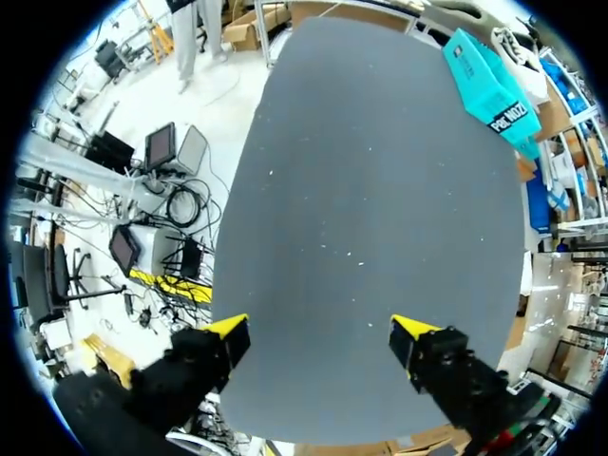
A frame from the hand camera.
Prompt: For the spot at x=234, y=213 and the spot at x=230, y=338, which is farther from the camera?
Response: The spot at x=234, y=213, it's more distant.

Prompt: At what distance from the camera does the spot at x=356, y=116 appear?
Response: It's roughly 11.7 inches from the lens.

Prompt: How far away does the spot at x=418, y=158 sit from the point where this was shot?
Response: Roughly 11.8 inches.

